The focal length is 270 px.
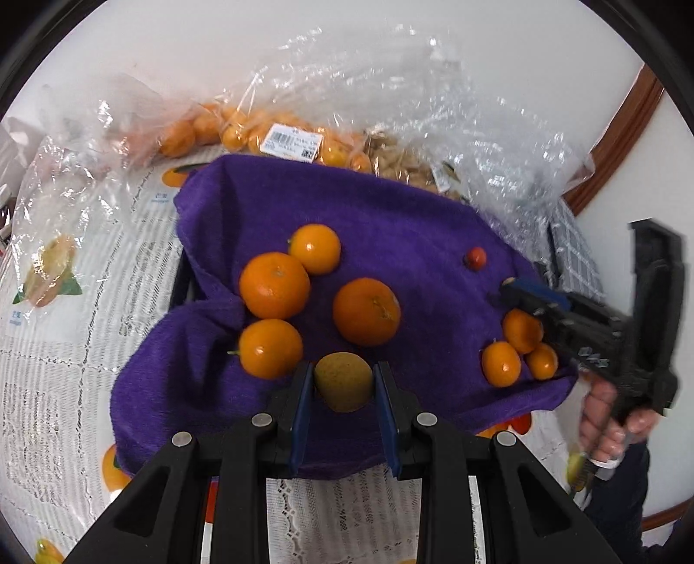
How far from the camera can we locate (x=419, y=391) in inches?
6.45

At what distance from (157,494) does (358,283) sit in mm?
142

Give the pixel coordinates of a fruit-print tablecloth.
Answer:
(65, 325)

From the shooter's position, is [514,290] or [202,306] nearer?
[202,306]

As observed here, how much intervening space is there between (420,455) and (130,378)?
118mm

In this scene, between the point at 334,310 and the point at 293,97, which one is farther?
the point at 293,97

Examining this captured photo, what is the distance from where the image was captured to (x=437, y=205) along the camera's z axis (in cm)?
24.6

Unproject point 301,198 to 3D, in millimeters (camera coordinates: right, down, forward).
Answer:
(-34, -85, 208)

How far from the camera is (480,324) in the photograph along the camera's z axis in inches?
8.40

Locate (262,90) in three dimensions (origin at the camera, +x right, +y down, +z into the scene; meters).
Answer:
(-0.086, -0.226, 0.211)

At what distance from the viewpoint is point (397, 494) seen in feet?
0.42

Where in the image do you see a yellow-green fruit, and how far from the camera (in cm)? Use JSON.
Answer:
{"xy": [343, 381], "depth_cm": 11.7}

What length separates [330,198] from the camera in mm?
217

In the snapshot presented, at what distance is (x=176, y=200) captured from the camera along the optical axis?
0.551 ft

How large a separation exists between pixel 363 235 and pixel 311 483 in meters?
0.19

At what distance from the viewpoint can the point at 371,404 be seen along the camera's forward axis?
148mm

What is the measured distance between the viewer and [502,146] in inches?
9.47

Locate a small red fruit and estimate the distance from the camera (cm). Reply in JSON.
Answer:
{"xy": [475, 257], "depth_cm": 23.5}

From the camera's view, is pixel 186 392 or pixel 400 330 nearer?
pixel 186 392

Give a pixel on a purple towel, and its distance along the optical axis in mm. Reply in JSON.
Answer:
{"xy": [390, 217], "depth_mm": 242}

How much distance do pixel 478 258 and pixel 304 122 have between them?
9.01 inches
